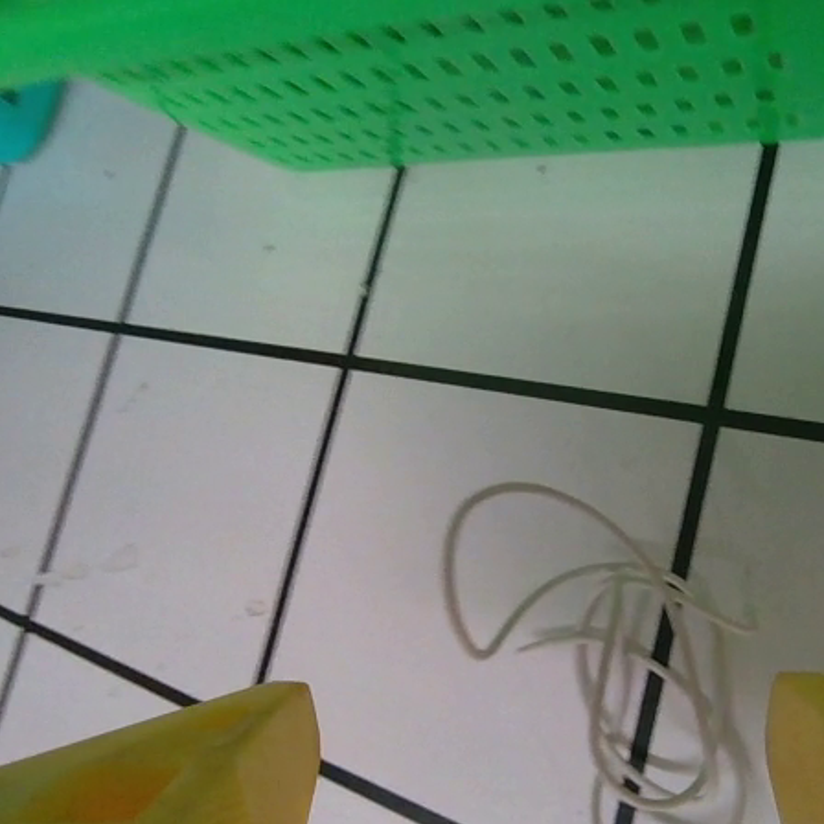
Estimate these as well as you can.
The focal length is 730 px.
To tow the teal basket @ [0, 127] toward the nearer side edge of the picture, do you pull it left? yes
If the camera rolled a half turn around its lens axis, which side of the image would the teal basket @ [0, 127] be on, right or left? right
